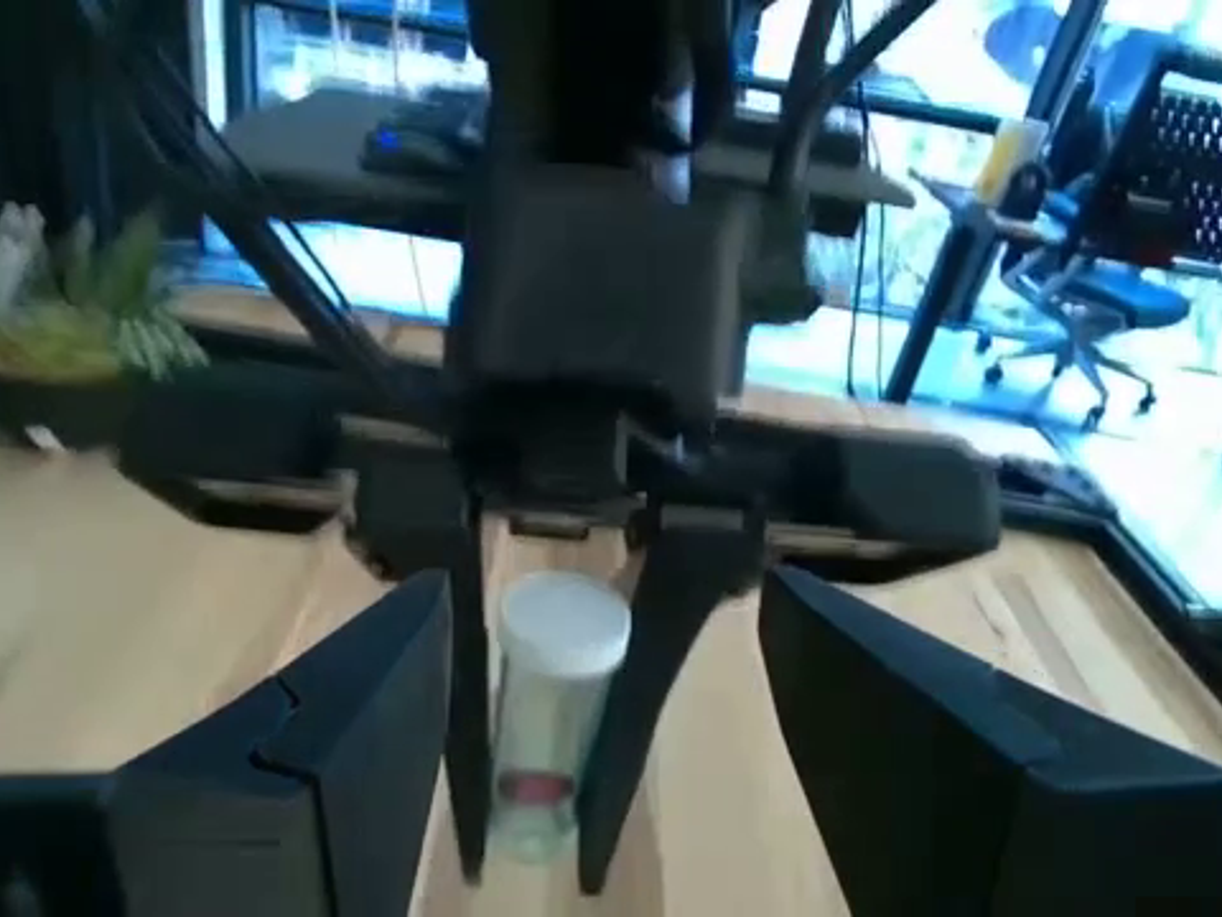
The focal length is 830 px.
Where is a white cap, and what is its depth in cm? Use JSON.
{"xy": [566, 615], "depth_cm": 16.3}
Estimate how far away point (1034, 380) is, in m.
3.240
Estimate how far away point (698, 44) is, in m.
0.163
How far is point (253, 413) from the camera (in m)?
0.164
